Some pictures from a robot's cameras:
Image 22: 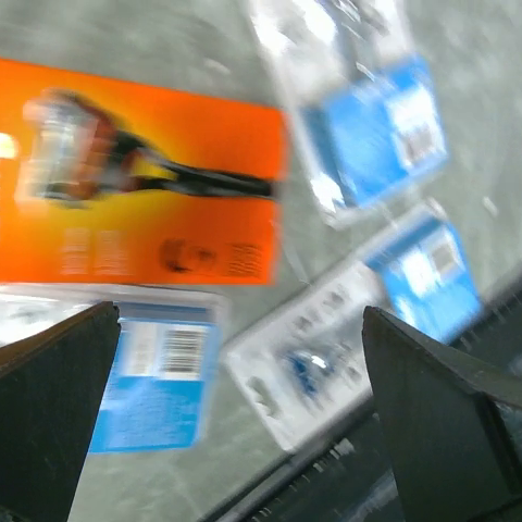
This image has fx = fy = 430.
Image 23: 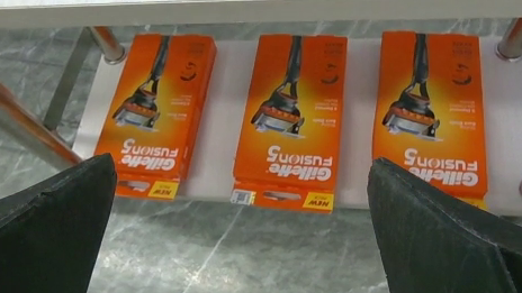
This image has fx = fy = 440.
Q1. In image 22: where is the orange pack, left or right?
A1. left

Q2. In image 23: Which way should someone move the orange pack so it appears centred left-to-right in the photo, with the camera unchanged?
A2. right

